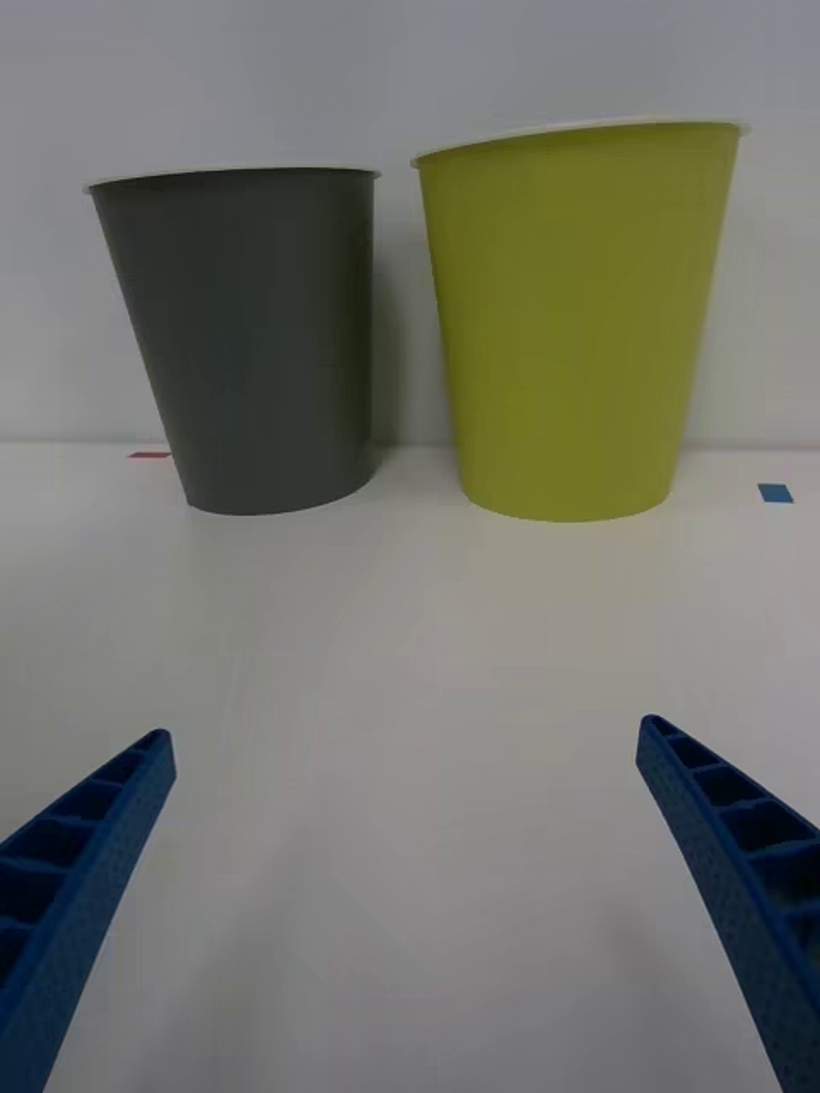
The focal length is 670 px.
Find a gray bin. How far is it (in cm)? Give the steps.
Location: (251, 325)
Endpoints: (231, 169), (231, 513)
Span in the image = 513 - 169 = 344 px
Real span ≈ 23.0 cm
Distance = focal length × real span / span in the image = 670 × 23.0 / 344 = 44.8 cm
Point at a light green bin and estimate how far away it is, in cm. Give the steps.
Location: (573, 304)
Endpoints: (577, 127), (614, 516)
Span in the image = √((614 - 577)² + (516 - 127)²) = 391 px
Real span ≈ 23.2 cm
Distance = focal length × real span / span in the image = 670 × 23.2 / 391 = 39.8 cm
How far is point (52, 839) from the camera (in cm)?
11.9
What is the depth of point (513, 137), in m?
0.35
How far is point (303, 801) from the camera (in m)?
0.24
